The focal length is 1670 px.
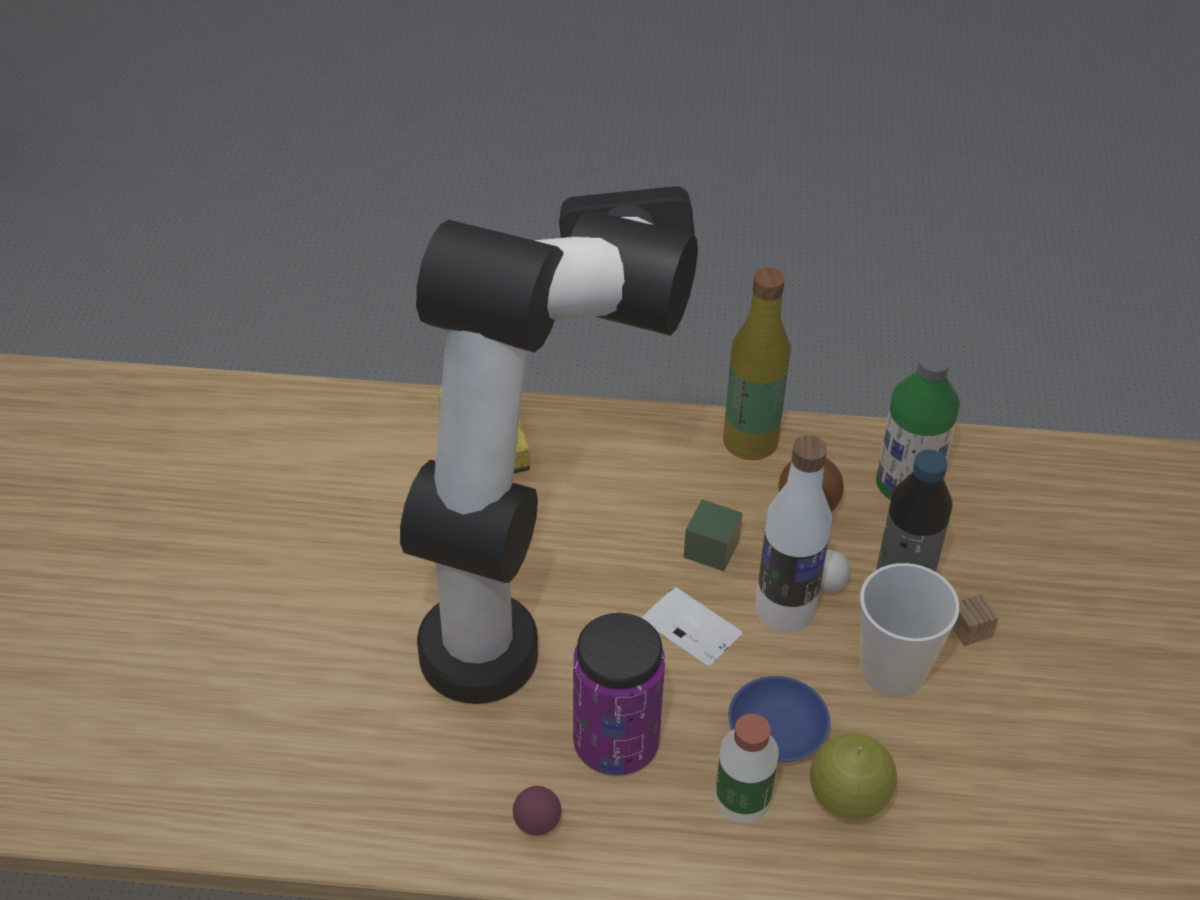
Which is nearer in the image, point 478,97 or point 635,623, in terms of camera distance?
point 635,623

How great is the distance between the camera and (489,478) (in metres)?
1.402

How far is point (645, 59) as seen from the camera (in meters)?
3.383

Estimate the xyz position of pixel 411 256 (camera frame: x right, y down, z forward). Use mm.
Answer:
(-333, -342, 2957)

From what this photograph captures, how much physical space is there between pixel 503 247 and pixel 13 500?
2.321 feet

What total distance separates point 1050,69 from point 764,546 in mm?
2136

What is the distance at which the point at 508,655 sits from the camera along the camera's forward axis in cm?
156.2

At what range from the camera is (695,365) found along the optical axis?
277.7cm

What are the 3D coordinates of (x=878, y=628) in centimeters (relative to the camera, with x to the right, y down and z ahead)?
(25.0, 16.0, 150.1)

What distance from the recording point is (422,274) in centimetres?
131.6

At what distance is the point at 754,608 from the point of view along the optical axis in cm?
164.8

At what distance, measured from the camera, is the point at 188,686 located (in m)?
1.576

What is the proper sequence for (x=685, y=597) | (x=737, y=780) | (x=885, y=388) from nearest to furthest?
(x=737, y=780), (x=685, y=597), (x=885, y=388)

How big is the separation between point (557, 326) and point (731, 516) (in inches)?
47.86

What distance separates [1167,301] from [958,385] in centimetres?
44.8

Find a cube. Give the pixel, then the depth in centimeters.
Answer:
(712, 535), 165.4 centimeters

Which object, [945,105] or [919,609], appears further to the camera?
[945,105]

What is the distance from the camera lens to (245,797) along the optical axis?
149.5cm
